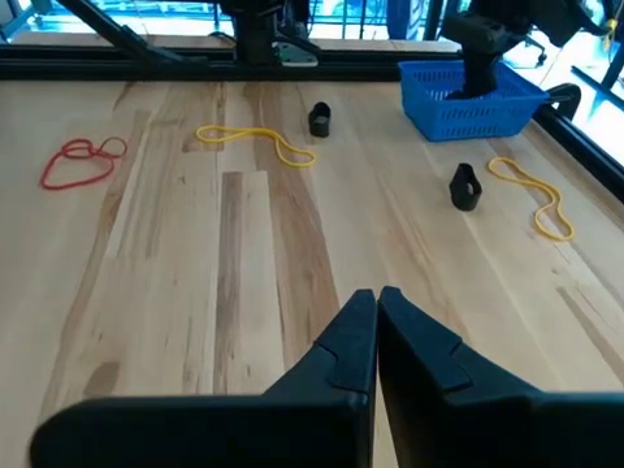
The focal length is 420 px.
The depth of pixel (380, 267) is 340 millimetres.
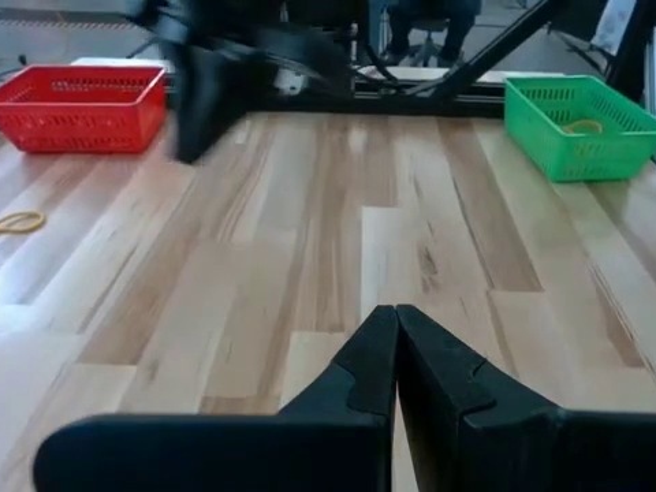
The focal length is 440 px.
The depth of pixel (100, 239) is 364 millimetres.
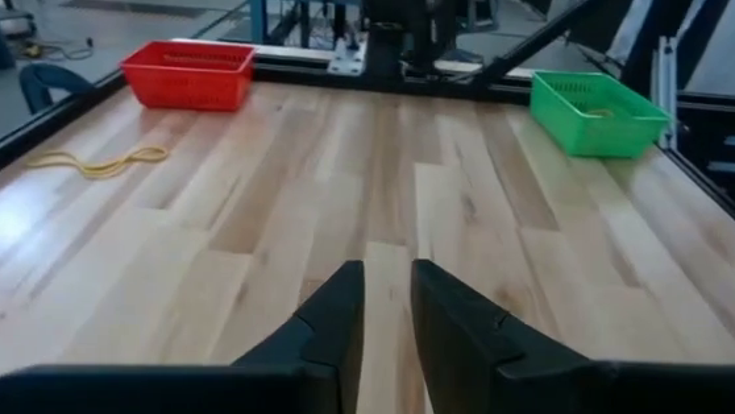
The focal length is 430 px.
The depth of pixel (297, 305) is 298 millimetres.
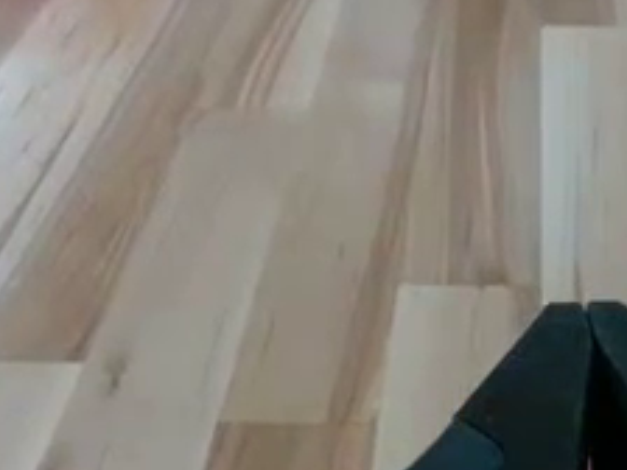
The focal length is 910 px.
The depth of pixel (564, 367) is 83 millimetres.
